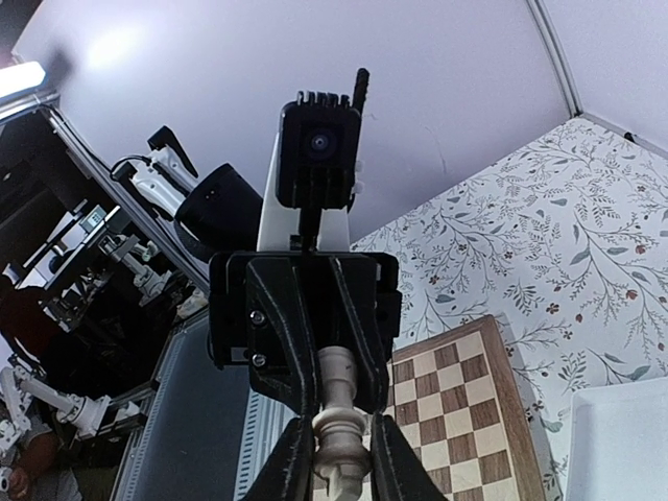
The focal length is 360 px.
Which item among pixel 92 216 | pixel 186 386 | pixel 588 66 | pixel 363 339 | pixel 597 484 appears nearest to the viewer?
pixel 363 339

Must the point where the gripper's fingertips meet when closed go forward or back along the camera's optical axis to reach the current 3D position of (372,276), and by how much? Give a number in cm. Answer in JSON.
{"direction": "forward", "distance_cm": 6.0}

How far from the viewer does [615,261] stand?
1.186 ft

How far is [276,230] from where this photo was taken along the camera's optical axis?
184mm

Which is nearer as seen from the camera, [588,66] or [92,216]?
[588,66]

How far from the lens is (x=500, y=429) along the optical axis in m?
0.298

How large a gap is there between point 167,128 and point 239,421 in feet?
1.592

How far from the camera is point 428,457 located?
1.047 ft

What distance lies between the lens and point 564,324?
358mm

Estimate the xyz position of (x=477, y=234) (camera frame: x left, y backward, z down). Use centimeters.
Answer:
(-24.0, -57.0, -2.3)

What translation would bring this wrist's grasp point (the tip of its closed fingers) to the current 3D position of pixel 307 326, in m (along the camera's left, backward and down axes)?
(0.011, -0.029, -0.025)

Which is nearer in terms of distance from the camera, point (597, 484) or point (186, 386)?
point (597, 484)

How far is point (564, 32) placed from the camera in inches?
20.73

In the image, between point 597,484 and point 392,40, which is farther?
point 392,40

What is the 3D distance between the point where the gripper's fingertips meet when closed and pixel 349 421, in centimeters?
0.8

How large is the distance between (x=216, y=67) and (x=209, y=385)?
667mm

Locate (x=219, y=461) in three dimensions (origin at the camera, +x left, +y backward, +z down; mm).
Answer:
(197, -509, 364)

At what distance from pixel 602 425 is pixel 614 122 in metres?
0.603

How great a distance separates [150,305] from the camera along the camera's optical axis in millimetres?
1346

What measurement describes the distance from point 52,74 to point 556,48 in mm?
1146

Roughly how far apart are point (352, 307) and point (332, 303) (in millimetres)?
23

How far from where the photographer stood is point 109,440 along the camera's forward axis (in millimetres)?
769

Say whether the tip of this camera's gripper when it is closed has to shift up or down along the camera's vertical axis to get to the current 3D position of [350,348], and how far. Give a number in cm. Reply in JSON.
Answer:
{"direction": "up", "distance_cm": 1.8}

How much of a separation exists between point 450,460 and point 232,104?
2.341 ft

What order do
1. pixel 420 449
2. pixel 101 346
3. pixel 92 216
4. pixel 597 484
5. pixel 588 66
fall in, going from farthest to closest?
pixel 101 346 → pixel 92 216 → pixel 588 66 → pixel 420 449 → pixel 597 484

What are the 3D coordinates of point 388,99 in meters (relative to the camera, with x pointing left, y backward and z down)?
(-0.109, -0.681, -0.303)

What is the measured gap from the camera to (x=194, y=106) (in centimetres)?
67.1
